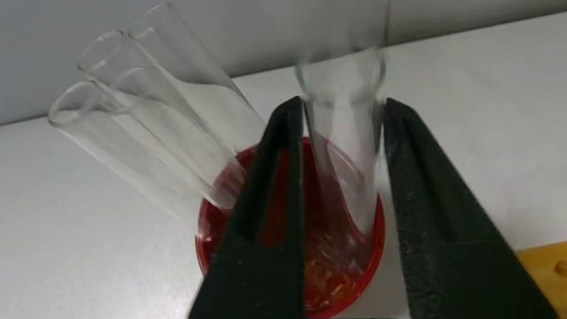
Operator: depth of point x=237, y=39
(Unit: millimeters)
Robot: 298
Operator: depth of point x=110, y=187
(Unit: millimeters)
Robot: 315
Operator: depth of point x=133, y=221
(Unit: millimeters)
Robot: 302
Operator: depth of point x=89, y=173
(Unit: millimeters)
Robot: 322
